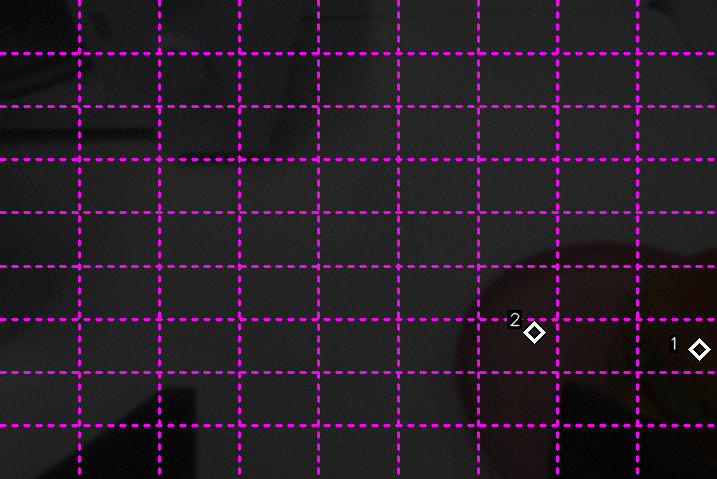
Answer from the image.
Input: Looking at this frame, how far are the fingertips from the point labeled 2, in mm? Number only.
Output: 295
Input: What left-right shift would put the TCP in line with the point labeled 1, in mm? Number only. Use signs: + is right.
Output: +144
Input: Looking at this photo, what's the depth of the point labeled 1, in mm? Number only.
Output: 268
